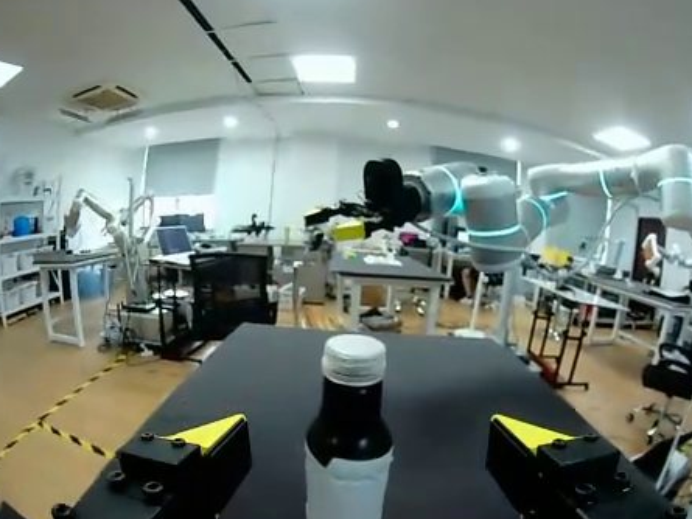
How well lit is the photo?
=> It is brightly lit by ceiling lights, though the image looks a little soft.
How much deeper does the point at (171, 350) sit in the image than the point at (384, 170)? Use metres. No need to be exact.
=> around 1.9 m
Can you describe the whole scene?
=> The view is of a bright workshop or lab with a wood-coloured floor, white walls and several desks. A black table fills the foreground with a dark bottle on it, and black gripper parts with yellow tips sit on either side. A large grey robot arm with glowing blue-green rings reaches in from the right, and another robot arm stands farther back on the left.
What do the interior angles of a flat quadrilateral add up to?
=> They add up to 360 degrees.
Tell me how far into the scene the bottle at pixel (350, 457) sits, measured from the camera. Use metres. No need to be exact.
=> around 0.2 m
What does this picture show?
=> A dark bottle with a white top stands on a black table between two yellow-tipped gripper fingers, in a room with robot arms and desks.
